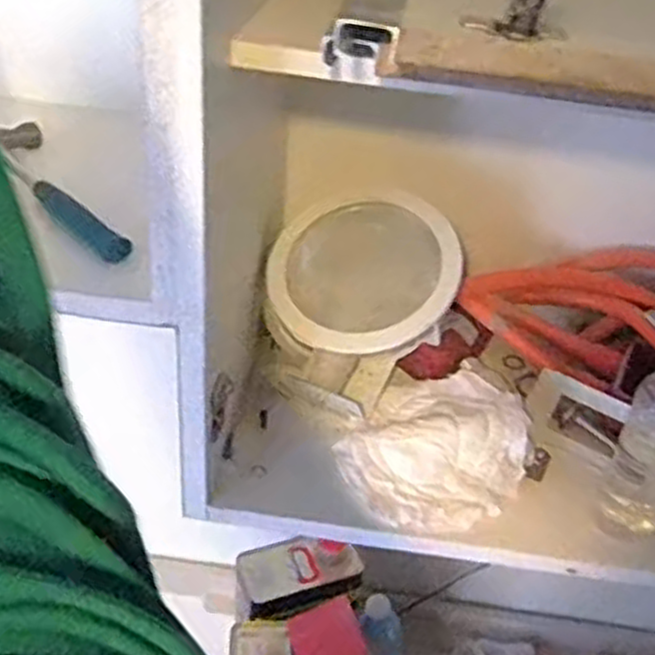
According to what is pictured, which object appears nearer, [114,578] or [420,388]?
[114,578]

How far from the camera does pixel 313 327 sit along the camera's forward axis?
29.60 inches

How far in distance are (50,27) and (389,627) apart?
0.845 m

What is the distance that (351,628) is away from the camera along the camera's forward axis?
99.8 cm

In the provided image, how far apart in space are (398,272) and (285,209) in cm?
20.0

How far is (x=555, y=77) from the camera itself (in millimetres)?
442

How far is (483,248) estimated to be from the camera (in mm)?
945

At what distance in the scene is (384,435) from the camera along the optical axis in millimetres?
725

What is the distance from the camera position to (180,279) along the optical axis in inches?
22.12

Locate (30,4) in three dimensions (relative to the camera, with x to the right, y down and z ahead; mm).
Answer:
(-320, -348, 878)

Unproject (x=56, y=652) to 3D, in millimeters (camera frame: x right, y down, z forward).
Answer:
(-52, 63, 155)

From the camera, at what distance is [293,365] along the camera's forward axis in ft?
2.728

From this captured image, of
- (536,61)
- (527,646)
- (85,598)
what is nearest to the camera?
(85,598)

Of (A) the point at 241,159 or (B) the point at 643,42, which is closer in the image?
(B) the point at 643,42

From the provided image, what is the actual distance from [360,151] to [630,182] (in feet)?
0.976

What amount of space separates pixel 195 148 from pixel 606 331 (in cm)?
54.3

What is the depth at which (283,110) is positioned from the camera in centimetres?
83.7

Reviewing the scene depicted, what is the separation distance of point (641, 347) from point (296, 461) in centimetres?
38.2

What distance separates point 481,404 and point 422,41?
0.396 meters

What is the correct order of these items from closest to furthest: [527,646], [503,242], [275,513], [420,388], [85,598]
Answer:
[85,598] → [275,513] → [420,388] → [503,242] → [527,646]

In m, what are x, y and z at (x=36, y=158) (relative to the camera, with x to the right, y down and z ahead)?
(-0.274, -0.159, 0.764)

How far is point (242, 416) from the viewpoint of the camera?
29.82 inches

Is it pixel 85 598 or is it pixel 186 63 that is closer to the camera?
pixel 85 598
